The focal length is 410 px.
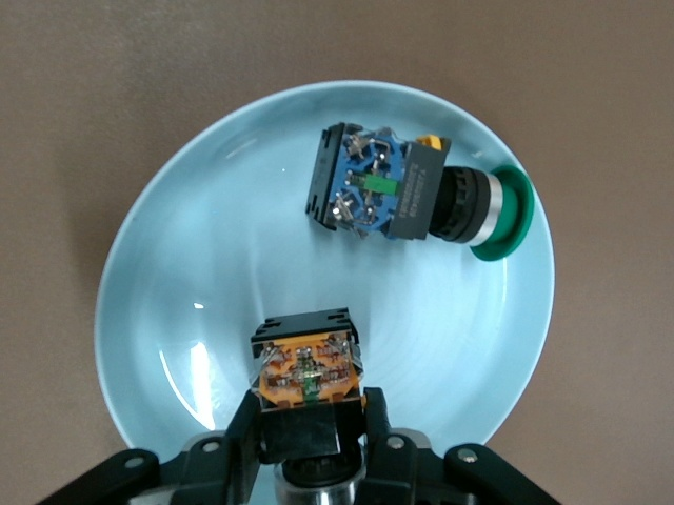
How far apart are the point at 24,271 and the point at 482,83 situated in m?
0.186

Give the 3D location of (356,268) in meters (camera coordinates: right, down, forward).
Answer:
(0.007, 0.005, 0.171)

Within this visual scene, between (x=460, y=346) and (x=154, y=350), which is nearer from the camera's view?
(x=154, y=350)

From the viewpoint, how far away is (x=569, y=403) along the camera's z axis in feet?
0.768

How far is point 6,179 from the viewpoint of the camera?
13.0cm

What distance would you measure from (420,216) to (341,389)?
64 millimetres

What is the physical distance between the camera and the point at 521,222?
0.149 m

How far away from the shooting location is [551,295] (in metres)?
0.181

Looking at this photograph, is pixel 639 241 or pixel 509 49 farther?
pixel 639 241

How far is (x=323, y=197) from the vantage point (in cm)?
13.2

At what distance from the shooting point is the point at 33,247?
5.39 inches

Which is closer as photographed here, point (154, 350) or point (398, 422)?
point (154, 350)

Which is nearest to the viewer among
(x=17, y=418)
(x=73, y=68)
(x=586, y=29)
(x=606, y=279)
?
(x=73, y=68)

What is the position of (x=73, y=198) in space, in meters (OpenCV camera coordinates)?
(-0.090, -0.020, 0.137)

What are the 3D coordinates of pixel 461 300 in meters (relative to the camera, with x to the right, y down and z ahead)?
(0.057, 0.020, 0.191)

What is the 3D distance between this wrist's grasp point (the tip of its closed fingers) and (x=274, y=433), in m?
0.034

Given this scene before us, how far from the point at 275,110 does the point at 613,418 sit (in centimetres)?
26.7

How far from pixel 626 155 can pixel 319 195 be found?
6.42 inches

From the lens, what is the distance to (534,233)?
17.3 cm

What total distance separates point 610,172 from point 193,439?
216 millimetres

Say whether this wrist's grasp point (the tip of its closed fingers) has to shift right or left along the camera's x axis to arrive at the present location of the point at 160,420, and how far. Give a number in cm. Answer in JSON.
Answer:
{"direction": "left", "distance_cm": 6.0}

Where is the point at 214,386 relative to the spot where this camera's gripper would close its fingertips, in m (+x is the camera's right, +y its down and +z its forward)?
(-0.041, -0.009, 0.002)

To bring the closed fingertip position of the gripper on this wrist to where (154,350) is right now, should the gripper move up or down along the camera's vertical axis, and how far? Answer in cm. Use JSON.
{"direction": "up", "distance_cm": 2.7}

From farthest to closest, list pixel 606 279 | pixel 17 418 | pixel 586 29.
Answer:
pixel 606 279
pixel 586 29
pixel 17 418

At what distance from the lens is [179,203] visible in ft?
0.457

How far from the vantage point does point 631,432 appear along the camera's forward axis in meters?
0.258

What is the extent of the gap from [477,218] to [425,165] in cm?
2.8
